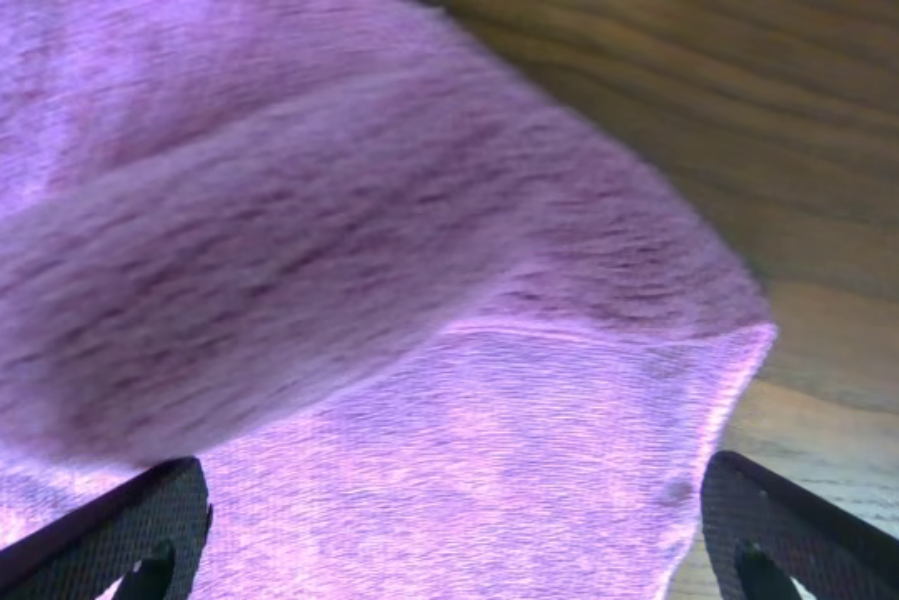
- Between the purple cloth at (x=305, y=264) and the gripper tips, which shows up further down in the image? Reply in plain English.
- The gripper tips are further down in the image.
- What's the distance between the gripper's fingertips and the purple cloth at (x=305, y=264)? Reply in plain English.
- The distance separating the purple cloth at (x=305, y=264) from the fingertips is 5.5 cm.
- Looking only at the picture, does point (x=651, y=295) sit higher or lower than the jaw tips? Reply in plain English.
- In the picture, point (x=651, y=295) appears higher than the jaw tips.
